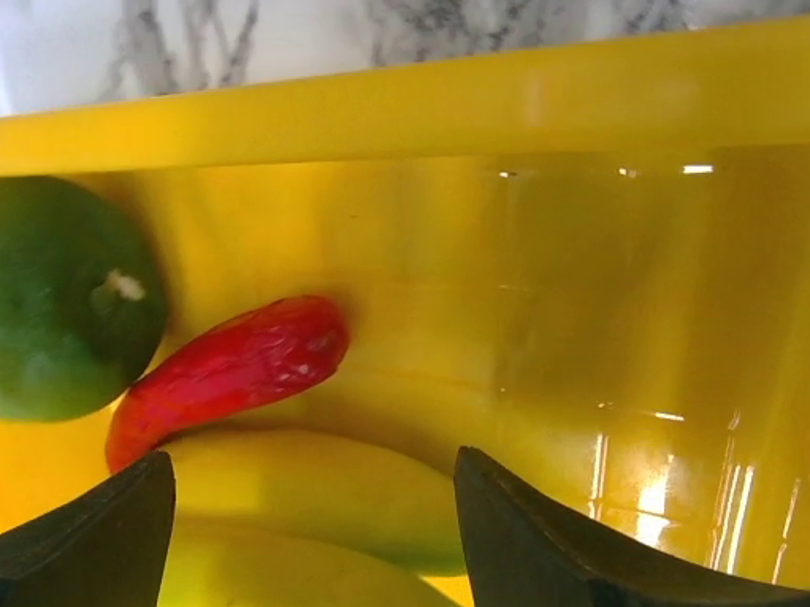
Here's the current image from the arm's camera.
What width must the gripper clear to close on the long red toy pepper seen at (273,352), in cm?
2.4 centimeters.
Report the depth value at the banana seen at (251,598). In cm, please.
15.1 centimeters.
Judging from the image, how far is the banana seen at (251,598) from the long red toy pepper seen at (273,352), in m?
0.061 meters.
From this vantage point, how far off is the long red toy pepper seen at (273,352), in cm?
16.0 centimeters.
